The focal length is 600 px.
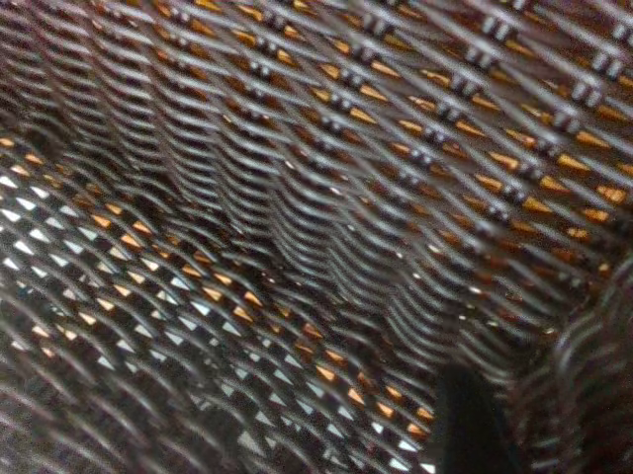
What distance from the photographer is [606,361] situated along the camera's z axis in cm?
13.4

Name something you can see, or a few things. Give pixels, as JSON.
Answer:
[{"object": "black weave", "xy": [297, 197]}]
